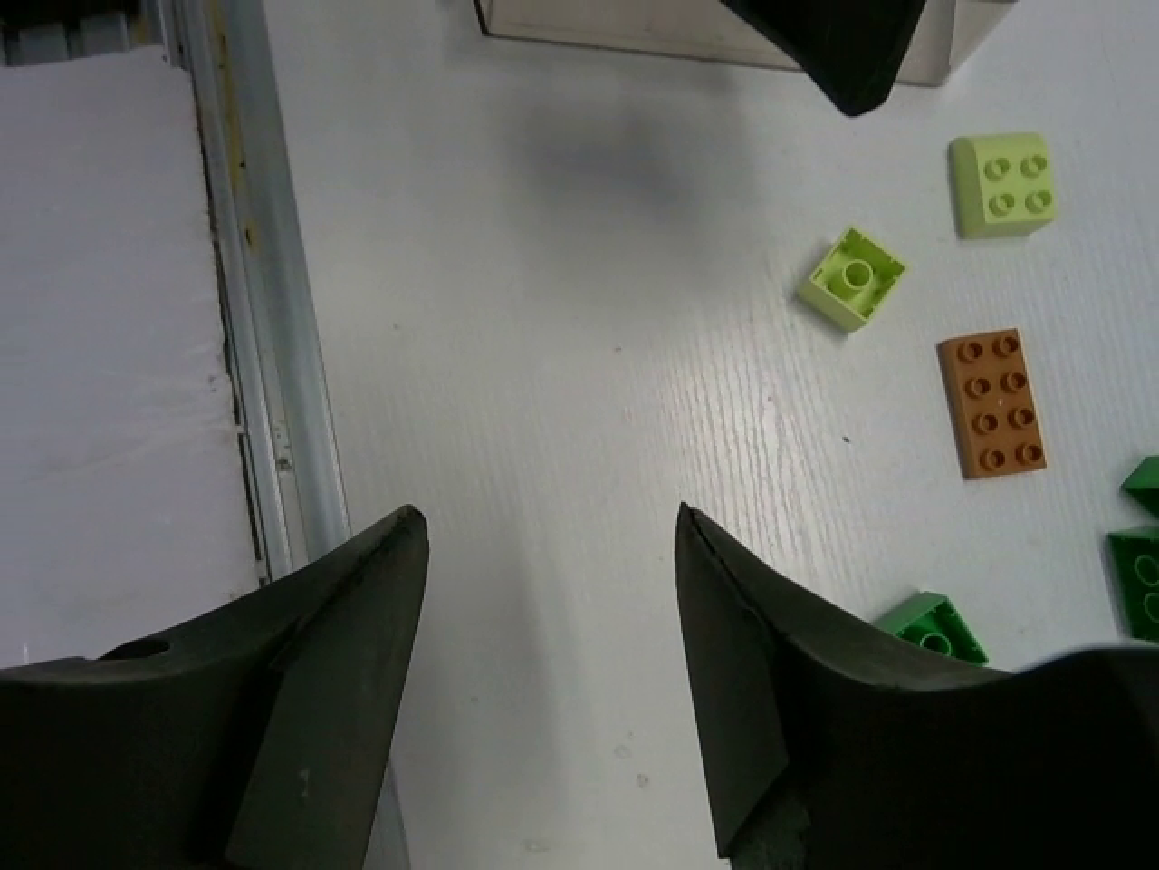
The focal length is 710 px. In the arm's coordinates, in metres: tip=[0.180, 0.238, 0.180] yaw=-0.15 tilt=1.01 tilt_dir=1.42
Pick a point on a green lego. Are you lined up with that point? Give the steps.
Green lego: at (1004, 176)
Spot straight below the gripper: (564, 530)
Gap right in the image: about 0.191 m
Gap up in the image: about 0.153 m
Image right, in the arm's axes = (cos(yaw), sin(yaw)) = (cos(-0.15), sin(-0.15)) = (0.989, -0.149)
Image up, in the arm's axes = (-sin(yaw), cos(yaw)) = (0.149, 0.989)
Move = gap right * image right + gap up * image up = 0.191 * (0.989, -0.149) + 0.153 * (0.149, 0.989) = (0.212, 0.123) m
New position = tip + move = (0.180, 0.238) + (0.212, 0.123) = (0.392, 0.361) m
Distance to move = sqrt(0.212^2 + 0.123^2) = 0.245 m
Lined up (within 0.02 m)? 0.245 >= 0.02, so no
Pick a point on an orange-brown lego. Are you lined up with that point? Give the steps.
Orange-brown lego: at (984, 367)
Spot straight below the gripper: (564, 530)
Gap right in the image: about 0.185 m
Gap up in the image: about 0.072 m
Image right, in the arm's axes = (cos(yaw), sin(yaw)) = (cos(-0.15), sin(-0.15)) = (0.989, -0.149)
Image up, in the arm's axes = (-sin(yaw), cos(yaw)) = (0.149, 0.989)
Move = gap right * image right + gap up * image up = 0.185 * (0.989, -0.149) + 0.072 * (0.149, 0.989) = (0.194, 0.044) m
New position = tip + move = (0.180, 0.238) + (0.194, 0.044) = (0.374, 0.282) m
Distance to move = sqrt(0.194^2 + 0.044^2) = 0.199 m
Lined up (within 0.02 m)? 0.199 >= 0.02, so no
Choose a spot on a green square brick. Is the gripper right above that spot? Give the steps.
Green square brick: at (928, 620)
Spot straight below the gripper: (564, 530)
Gap right in the image: about 0.153 m
Gap up in the image: about -0.037 m
Image right, in the arm's axes = (cos(yaw), sin(yaw)) = (cos(-0.15), sin(-0.15)) = (0.989, -0.149)
Image up, in the arm's axes = (-sin(yaw), cos(yaw)) = (0.149, 0.989)
Move = gap right * image right + gap up * image up = 0.153 * (0.989, -0.149) + (-0.037) * (0.149, 0.989) = (0.146, -0.059) m
New position = tip + move = (0.180, 0.238) + (0.146, -0.059) = (0.326, 0.179) m
Distance to move = sqrt(0.146^2 + (-0.059)^2) = 0.157 m
Lined up (within 0.02 m)? 0.157 >= 0.02, so no
